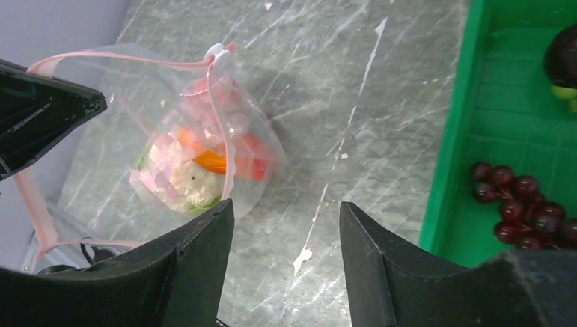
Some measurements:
From where the picture was taken, point (263, 58) is about 0.467m away.
From the camera's viewpoint, the closer of point (10, 181) and point (178, 186) is point (178, 186).
Point (417, 91) lies at roughly 0.361m from the camera.
